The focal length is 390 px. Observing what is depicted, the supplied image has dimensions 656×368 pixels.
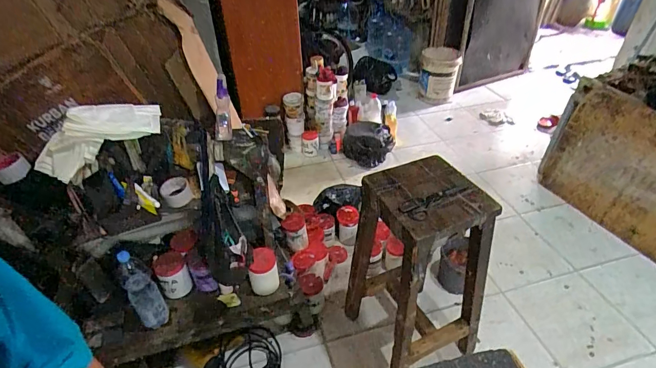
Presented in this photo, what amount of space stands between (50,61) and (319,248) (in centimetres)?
129.8

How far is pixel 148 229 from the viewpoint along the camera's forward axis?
1468mm

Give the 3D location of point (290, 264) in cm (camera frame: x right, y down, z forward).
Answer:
(-14.9, 31.7, 152.6)

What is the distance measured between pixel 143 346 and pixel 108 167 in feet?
2.128

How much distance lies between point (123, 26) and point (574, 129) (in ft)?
6.960

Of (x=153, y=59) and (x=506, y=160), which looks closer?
(x=153, y=59)

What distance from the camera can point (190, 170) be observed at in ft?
3.895

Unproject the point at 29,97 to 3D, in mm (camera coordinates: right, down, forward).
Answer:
(-965, -281, 1250)

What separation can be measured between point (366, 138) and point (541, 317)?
1363mm

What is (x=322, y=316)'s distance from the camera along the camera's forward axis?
161.9 centimetres

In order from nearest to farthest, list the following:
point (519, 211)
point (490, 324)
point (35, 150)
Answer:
point (35, 150) < point (490, 324) < point (519, 211)

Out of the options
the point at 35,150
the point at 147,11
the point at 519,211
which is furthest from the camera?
the point at 519,211

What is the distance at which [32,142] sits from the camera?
52.10 inches

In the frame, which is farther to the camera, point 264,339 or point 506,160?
point 506,160

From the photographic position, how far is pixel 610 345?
1518 millimetres

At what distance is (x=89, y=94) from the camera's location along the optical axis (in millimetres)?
1254

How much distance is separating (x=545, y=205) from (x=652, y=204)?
460 mm

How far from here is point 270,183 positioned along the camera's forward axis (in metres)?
1.606

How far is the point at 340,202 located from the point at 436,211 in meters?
0.980

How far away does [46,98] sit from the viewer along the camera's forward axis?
4.082 feet

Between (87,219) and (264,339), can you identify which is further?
(264,339)

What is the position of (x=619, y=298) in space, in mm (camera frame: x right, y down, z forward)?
(1256, 495, 1670)

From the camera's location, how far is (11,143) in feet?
4.329
